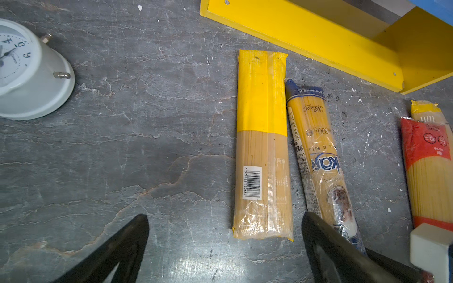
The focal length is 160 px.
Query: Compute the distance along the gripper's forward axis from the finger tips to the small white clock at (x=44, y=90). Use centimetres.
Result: 10.8 centimetres along the approach axis.
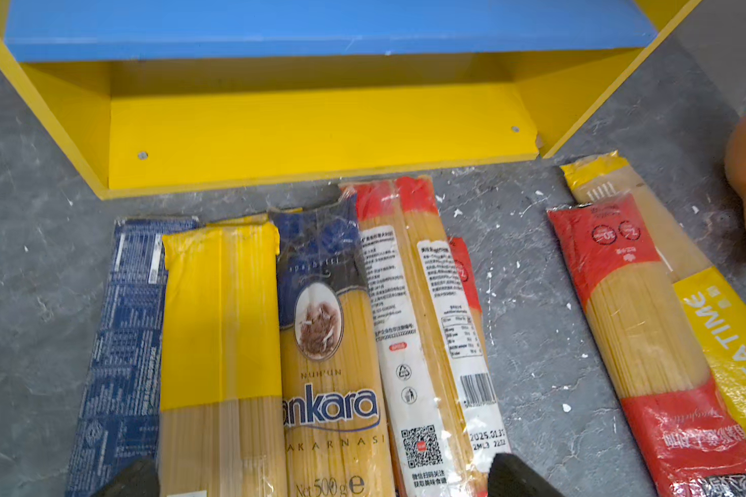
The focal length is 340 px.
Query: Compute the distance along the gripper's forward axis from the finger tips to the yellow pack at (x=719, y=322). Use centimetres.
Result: 21.2 centimetres along the approach axis.
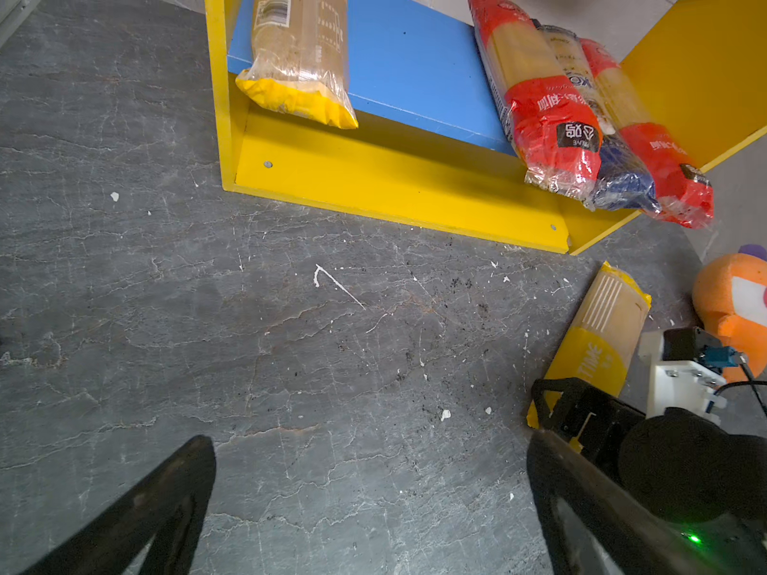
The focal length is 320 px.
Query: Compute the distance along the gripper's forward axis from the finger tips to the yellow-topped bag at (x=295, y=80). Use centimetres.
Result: 17.5 centimetres along the approach axis.
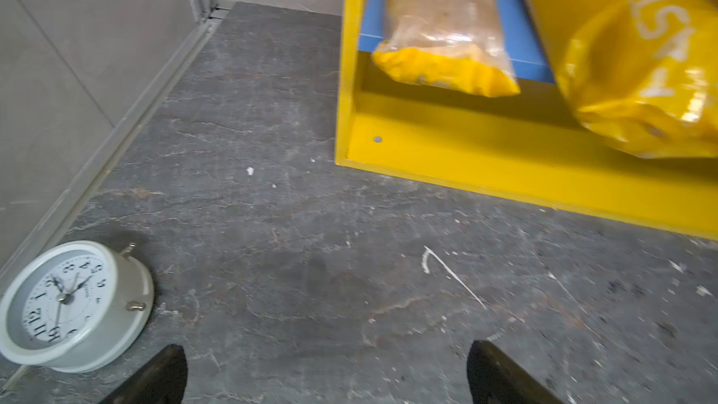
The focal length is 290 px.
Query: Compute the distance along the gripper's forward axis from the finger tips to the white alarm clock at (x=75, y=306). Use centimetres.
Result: 9.3 centimetres along the approach axis.
